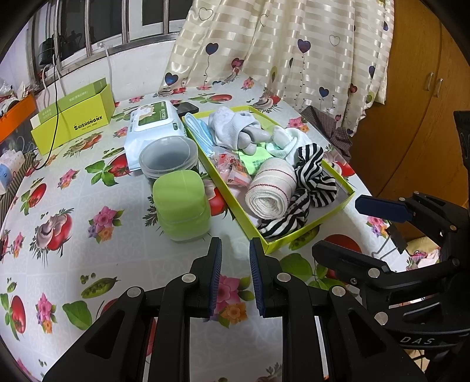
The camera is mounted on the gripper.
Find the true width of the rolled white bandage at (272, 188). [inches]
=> Something like 1.7 in.
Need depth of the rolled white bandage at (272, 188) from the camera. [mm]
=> Close to 170 mm.
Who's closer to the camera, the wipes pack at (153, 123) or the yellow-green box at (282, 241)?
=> Closer: the yellow-green box
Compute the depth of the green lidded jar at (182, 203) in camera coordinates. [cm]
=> Around 14.7 cm.
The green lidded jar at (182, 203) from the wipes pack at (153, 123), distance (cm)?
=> My estimate is 16.0 cm.
